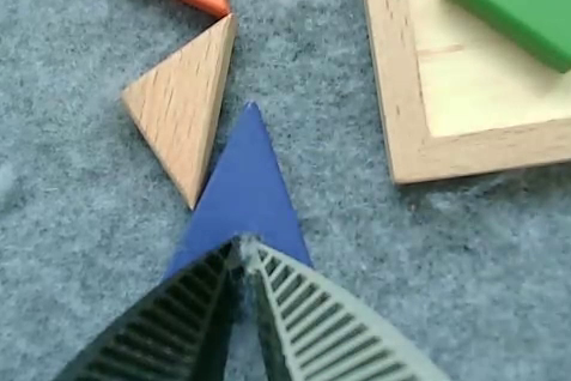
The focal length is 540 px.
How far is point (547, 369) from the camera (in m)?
0.125
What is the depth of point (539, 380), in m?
0.125
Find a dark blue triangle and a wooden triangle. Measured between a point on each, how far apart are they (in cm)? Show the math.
Dark blue triangle: pixel (247, 186), depth ~ 12.9 cm
Wooden triangle: pixel (183, 112), depth ~ 13.1 cm
Difference across the image ~ 2.4 cm
Depth difference = 13.1 - 12.9 = 0.2 cm
Total distance = sqrt(difference across the image**2 + depth difference**2) = sqrt(2.4**2 + 0.2**2) = 2.4 cm
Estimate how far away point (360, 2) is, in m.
0.136
